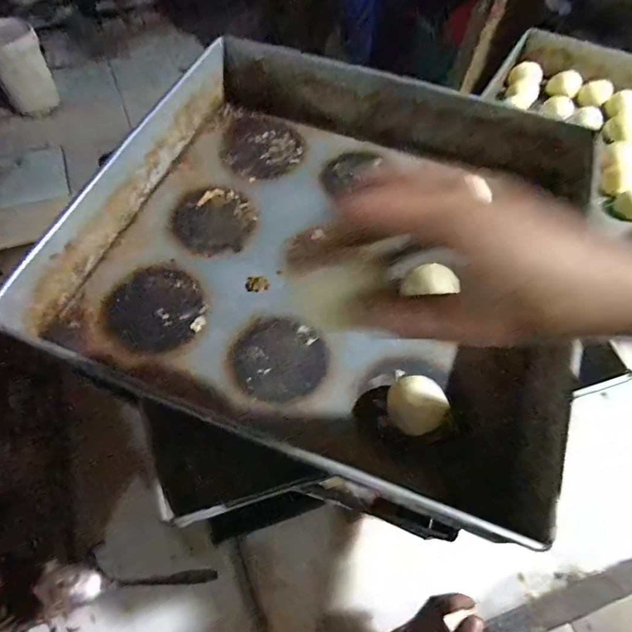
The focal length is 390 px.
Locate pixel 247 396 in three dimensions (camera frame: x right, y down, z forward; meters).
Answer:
(-0.058, 0.068, 0.312)

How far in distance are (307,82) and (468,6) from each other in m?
1.75

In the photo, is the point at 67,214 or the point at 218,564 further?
the point at 218,564

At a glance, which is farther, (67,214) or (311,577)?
(311,577)

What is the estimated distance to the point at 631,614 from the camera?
1.28 meters

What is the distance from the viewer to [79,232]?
0.34 metres

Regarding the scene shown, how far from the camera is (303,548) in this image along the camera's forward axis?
42.7 centimetres

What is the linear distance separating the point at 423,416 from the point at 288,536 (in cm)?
25.9

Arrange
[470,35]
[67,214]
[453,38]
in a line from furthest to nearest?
[453,38] → [470,35] → [67,214]

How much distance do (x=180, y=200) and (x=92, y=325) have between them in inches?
6.47

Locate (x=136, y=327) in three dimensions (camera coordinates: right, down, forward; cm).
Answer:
(-16.1, 1.2, 33.5)

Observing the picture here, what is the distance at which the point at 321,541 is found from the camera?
43.3 centimetres

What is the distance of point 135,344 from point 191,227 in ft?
0.45

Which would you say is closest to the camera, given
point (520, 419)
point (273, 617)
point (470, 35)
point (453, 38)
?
point (520, 419)

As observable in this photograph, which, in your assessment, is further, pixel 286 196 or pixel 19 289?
pixel 286 196

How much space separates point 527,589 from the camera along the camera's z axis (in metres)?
0.43

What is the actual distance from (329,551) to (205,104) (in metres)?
0.54

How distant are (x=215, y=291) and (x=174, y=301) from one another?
1.50 inches

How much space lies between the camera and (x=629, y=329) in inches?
6.99

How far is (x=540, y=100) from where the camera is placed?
0.78 metres

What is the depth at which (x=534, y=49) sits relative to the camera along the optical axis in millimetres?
830

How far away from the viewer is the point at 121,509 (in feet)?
1.39

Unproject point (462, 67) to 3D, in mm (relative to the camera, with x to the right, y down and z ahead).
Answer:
(601, -1032, 1872)
